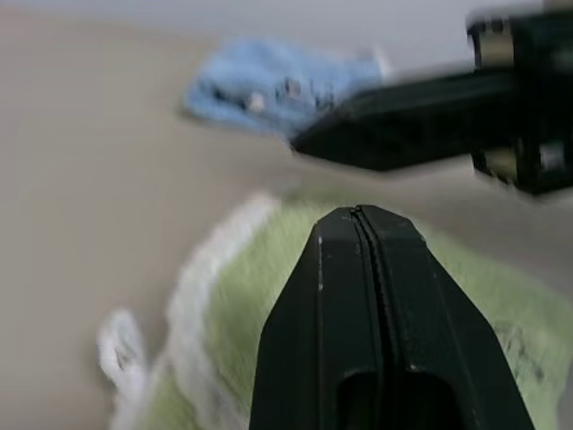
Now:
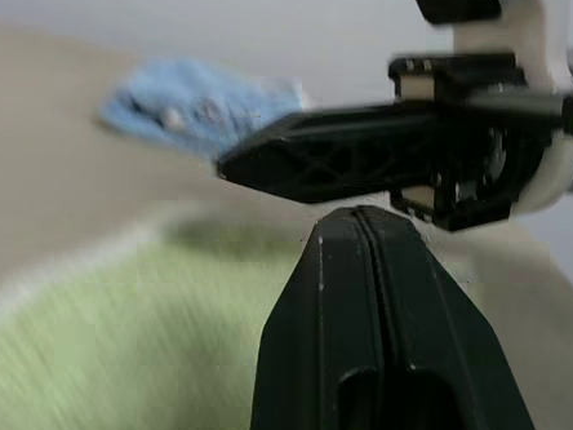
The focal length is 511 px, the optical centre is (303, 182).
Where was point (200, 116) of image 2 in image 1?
[282, 96]
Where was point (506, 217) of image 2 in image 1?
moved
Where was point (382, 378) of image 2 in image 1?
on the gripper
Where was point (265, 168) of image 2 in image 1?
moved
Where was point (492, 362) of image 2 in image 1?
on the gripper
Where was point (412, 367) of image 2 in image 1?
on the gripper
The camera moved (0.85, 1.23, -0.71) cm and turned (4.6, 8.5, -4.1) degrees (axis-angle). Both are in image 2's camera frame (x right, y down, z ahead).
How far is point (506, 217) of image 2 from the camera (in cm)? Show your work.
Match in image 1: it moved, so can't triangulate
Depth ≈ 17.4 cm
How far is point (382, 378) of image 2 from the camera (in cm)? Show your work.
Match in image 1: it moves with the camera, so can't triangulate
Depth ≈ 5.9 cm
